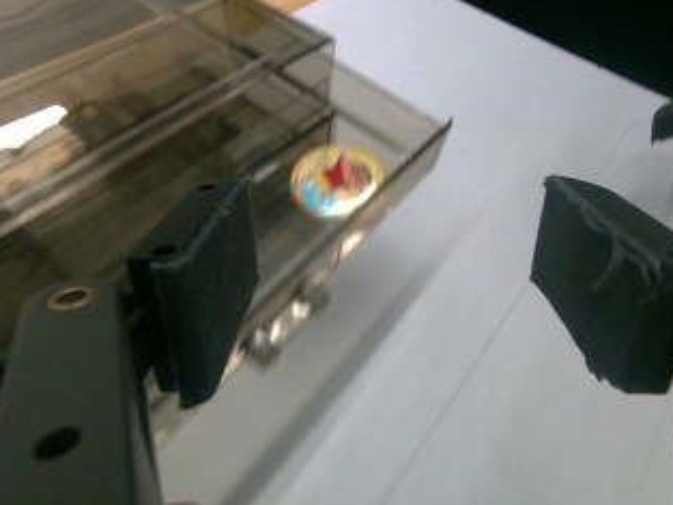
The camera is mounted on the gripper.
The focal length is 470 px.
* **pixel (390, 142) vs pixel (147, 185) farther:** pixel (390, 142)
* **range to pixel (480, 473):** 20.9cm
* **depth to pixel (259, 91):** 21.5cm
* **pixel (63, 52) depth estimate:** 23.8cm
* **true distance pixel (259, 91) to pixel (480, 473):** 20.2cm
